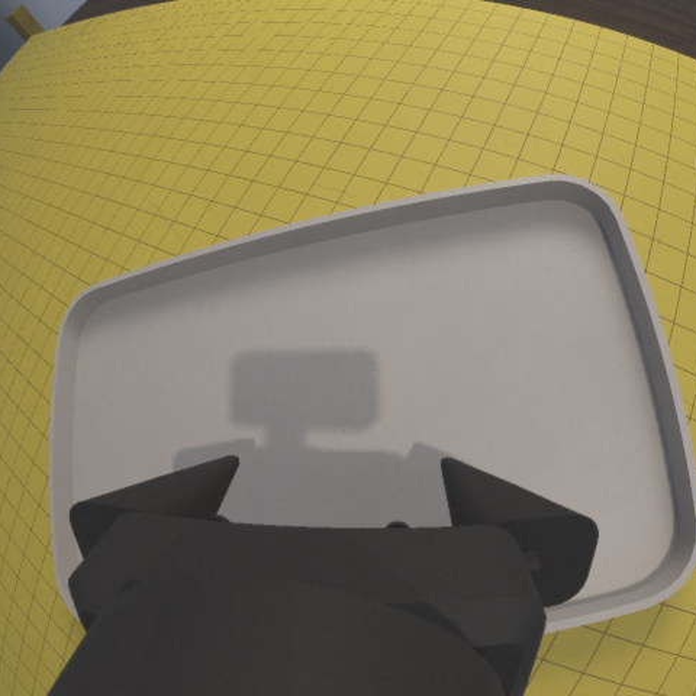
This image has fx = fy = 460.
Q1. need to line up on the tray at (x=396, y=377), how much each way
[m]
A1. 0.02 to the right, 0.01 up

Q2. wrist view, fingers at the spot at pixel (x=351, y=42), up or down?
A2. up

Q3. You're trying to reach the spot at pixel (x=572, y=493). Move left or right?
A3. right

